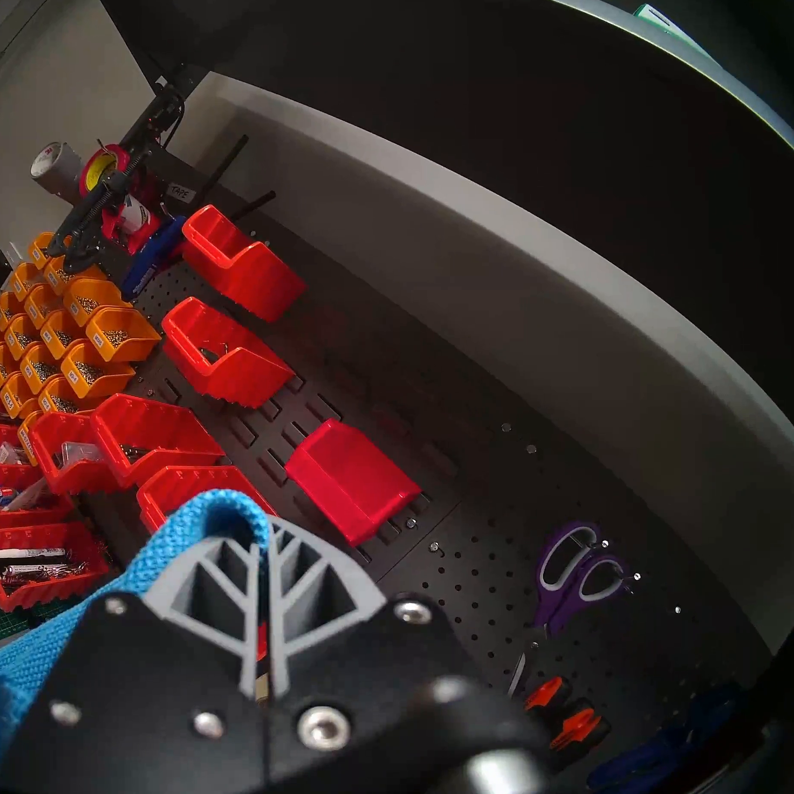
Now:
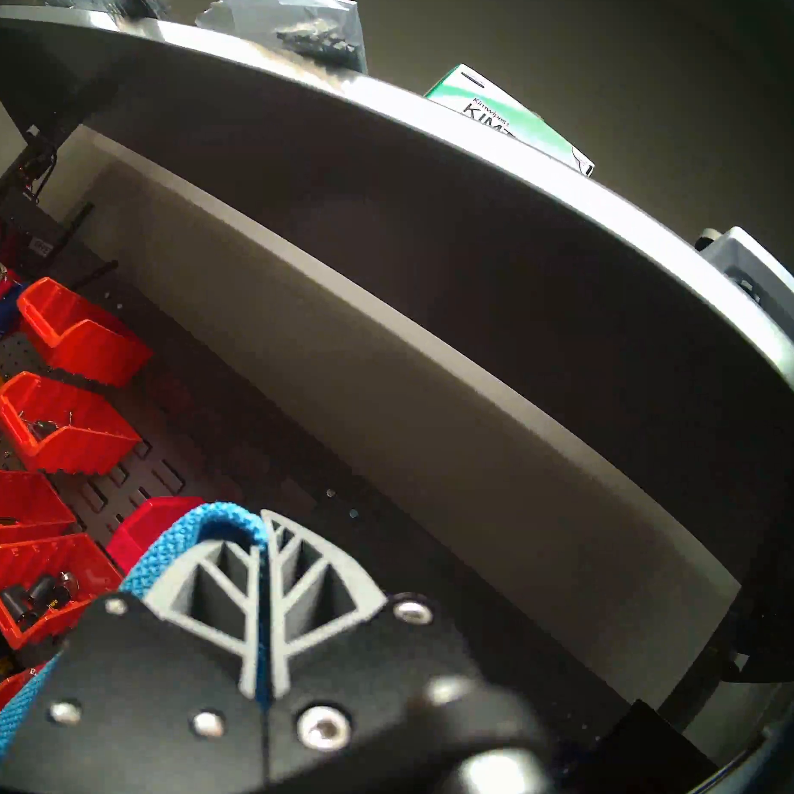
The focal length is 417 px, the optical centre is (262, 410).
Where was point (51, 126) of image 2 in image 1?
[178, 78]
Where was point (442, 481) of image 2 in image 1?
[609, 426]
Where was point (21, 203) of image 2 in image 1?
[154, 152]
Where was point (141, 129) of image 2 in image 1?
[294, 62]
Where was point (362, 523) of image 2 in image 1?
[541, 459]
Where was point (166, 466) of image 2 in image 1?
[321, 400]
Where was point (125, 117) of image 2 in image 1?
[278, 51]
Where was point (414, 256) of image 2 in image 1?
[617, 169]
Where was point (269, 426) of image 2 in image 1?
[435, 358]
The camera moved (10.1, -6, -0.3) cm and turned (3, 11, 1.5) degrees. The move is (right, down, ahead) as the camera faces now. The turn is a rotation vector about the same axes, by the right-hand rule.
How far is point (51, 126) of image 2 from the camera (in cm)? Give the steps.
Match in image 1: (178, 78)
Lens distortion: too large to triangulate
Estimated depth ≈ 79.1 cm
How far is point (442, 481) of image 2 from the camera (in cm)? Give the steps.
Match in image 1: (609, 426)
Lens distortion: too large to triangulate
Estimated depth ≈ 56.4 cm
